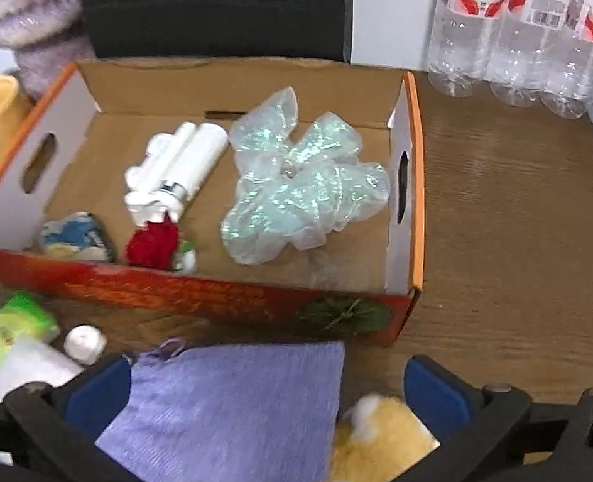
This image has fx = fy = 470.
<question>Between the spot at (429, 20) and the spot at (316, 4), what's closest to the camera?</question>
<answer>the spot at (316, 4)</answer>
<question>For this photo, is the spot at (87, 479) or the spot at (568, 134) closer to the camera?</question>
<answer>the spot at (87, 479)</answer>
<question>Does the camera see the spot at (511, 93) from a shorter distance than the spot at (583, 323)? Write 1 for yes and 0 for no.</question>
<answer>0</answer>
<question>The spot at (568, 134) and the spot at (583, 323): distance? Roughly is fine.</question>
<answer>9 inches</answer>
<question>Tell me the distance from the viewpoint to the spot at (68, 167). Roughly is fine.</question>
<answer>16 inches</answer>
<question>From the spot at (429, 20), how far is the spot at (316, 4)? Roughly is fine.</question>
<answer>7 inches</answer>
